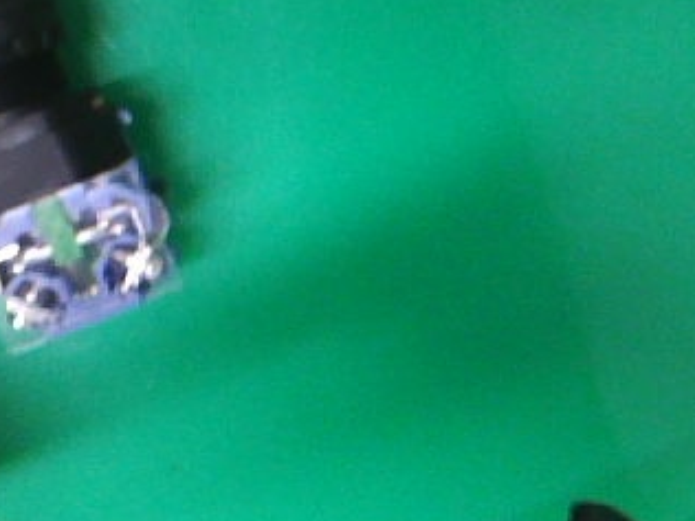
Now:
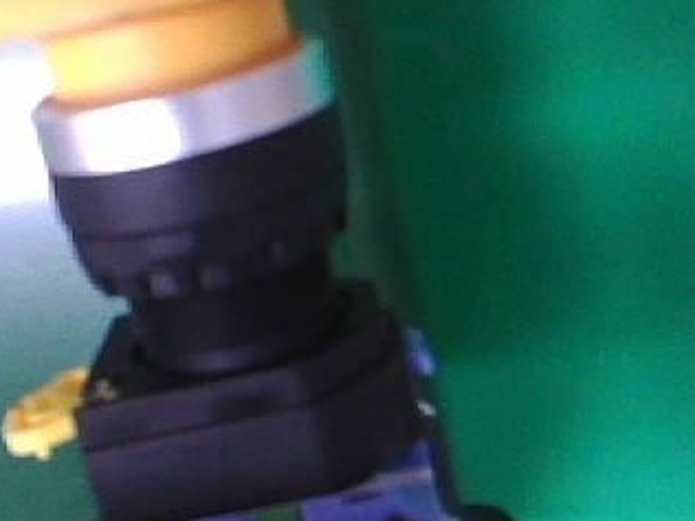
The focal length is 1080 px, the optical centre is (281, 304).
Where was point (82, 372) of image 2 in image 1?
moved
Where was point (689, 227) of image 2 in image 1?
[85, 62]
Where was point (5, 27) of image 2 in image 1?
moved
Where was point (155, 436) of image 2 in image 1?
moved
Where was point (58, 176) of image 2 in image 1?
moved
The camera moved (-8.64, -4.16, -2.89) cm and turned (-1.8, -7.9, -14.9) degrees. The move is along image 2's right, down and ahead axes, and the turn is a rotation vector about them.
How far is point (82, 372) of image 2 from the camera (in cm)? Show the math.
In image 1: it moved, so can't triangulate
Depth ≈ 11.1 cm
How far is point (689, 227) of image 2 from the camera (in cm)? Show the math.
In image 1: (85, 62)
Lens distortion: small
Without the rotation = (85, 62) rotated by (1.8, 7.9, 14.9) degrees = (306, 6)
Shift in x = 306 - 689 = -383 px
Pixels from centre = 306 - 281 = 25 px
Depth = (focal length × move right - pixels from centre × move ahead) / shift = (1080 × (-8.64) - 25 × (-2.89)) / (-383) = (-9331.2 - (-72.25)) / (-383) = -9258.95 / (-383) = 24.2 cm
